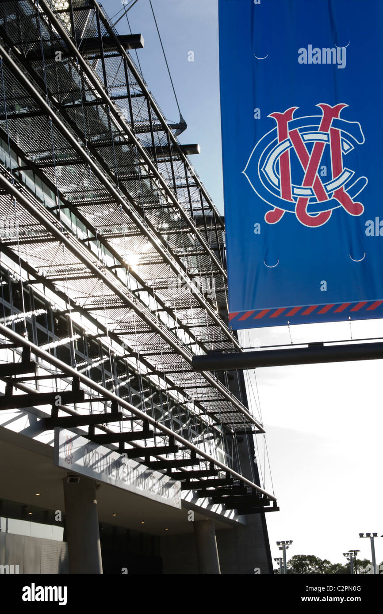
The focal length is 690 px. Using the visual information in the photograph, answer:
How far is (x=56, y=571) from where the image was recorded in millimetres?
23906

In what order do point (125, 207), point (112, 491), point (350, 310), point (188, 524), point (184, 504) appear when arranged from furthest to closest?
point (188, 524) > point (184, 504) > point (112, 491) > point (125, 207) > point (350, 310)

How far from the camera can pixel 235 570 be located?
1783 inches

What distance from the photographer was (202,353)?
37.1 m

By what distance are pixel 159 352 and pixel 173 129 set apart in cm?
1144

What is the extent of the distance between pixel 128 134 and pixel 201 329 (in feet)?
44.5

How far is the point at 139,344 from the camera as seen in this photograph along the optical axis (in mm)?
26438

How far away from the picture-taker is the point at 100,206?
20453 millimetres

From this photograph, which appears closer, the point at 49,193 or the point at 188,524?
the point at 49,193

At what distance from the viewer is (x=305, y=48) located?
739 centimetres

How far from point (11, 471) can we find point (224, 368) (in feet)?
55.9

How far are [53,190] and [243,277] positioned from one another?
13678mm

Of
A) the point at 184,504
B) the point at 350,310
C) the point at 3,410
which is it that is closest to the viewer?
the point at 350,310

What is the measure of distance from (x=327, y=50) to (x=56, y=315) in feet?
52.2

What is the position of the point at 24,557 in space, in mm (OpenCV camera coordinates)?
(-5273, 7933, 21984)

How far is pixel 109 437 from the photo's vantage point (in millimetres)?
20938

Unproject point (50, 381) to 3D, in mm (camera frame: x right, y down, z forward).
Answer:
(-4115, 2177, 20281)

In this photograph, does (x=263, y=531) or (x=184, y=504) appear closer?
(x=184, y=504)

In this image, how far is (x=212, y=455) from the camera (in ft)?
129

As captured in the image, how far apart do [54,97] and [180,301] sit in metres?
11.8

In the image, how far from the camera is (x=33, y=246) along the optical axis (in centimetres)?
1741

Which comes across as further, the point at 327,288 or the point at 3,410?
the point at 3,410

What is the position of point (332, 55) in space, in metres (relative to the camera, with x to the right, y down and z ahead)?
(1.48, -2.65, 7.31)
